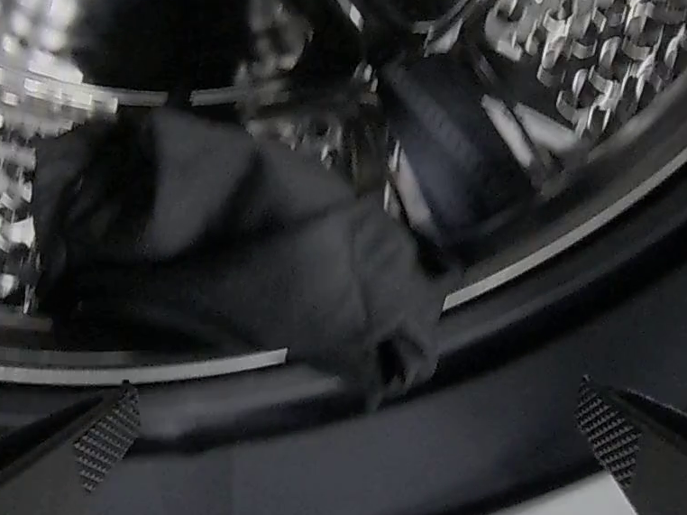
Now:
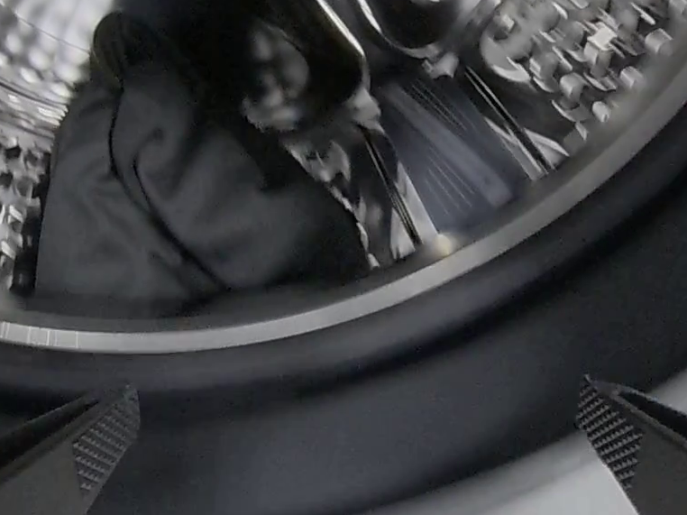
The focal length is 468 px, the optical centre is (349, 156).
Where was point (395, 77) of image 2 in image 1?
[394, 54]
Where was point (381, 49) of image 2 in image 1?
[381, 21]
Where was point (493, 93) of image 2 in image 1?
[494, 72]
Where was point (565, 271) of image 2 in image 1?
[570, 296]
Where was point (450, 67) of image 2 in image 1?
[451, 42]
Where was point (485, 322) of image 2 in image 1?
[489, 339]
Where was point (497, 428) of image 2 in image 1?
[497, 446]
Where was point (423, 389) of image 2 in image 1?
[427, 403]
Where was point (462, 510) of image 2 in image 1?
out of view
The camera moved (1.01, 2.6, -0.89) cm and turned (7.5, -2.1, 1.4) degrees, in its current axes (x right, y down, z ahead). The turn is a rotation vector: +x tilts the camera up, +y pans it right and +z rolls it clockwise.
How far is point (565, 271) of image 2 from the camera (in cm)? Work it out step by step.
In image 1: (570, 296)
Lens distortion: too large to triangulate
Estimated depth ~ 14.7 cm
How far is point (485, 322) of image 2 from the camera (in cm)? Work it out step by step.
In image 1: (489, 339)
Lens distortion: too large to triangulate
Estimated depth ~ 15.3 cm
